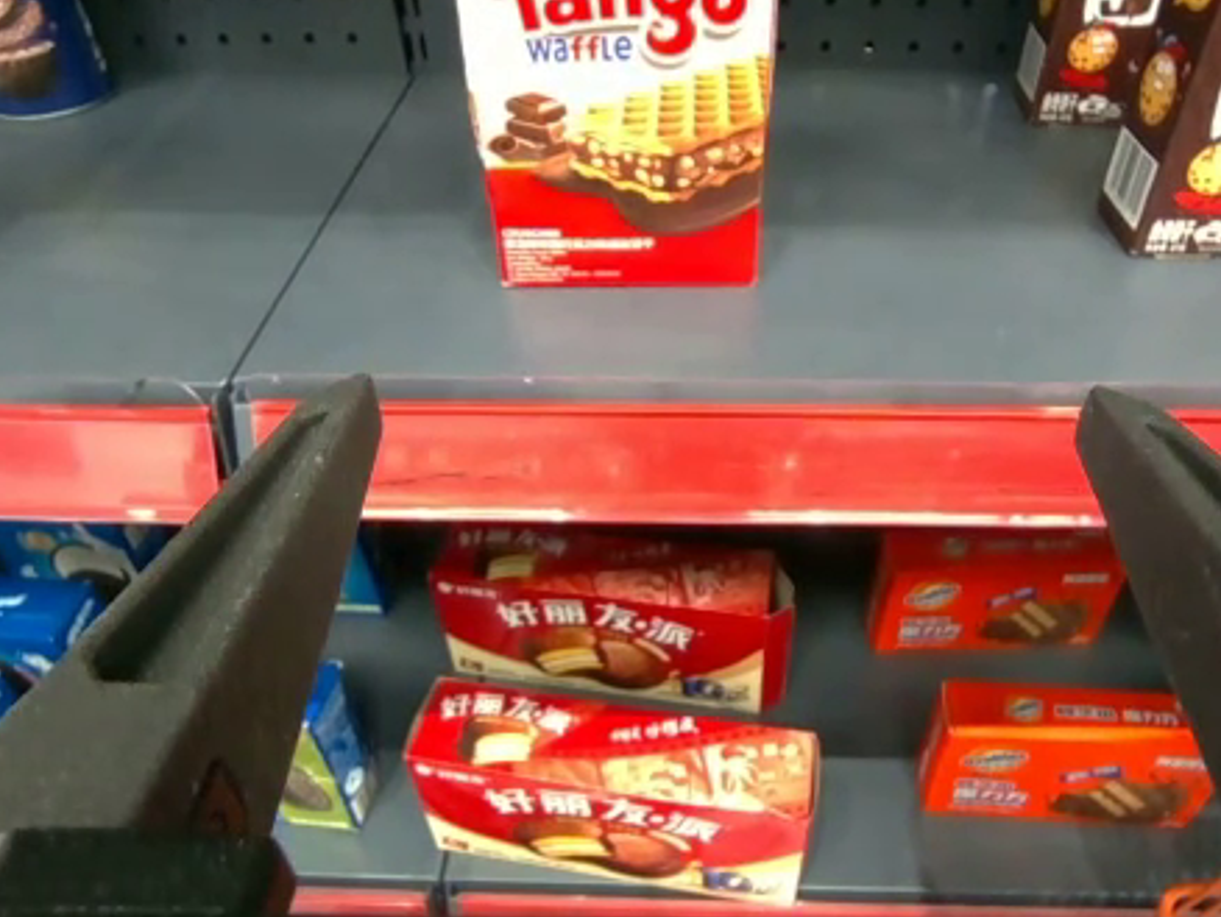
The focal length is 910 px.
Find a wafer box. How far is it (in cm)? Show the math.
Position in the image: (653, 798)
Opposite edges: (408, 761), (808, 820)
Size in the image = √((808 − 408)² + (820 − 761)²) = 404 px
Real size ≈ 20.9 cm
Depth = focal length × real size ÷ size in the image = 910 × 20.9 ÷ 404 = 47.1 cm
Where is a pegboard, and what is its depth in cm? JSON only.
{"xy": [876, 20], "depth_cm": 46.6}
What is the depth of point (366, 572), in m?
0.656
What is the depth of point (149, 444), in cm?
27.4
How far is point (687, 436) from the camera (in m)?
0.271
